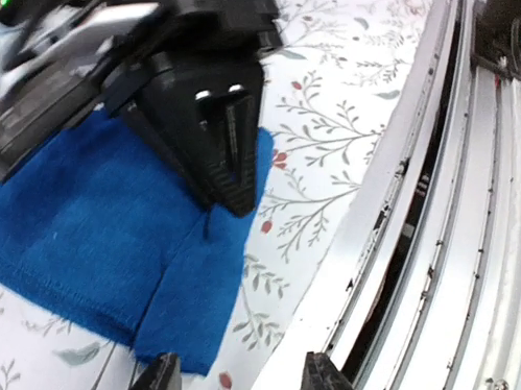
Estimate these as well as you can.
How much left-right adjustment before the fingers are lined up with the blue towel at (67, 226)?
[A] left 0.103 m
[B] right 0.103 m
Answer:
A
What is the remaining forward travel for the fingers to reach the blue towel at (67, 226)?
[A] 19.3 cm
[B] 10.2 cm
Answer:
B
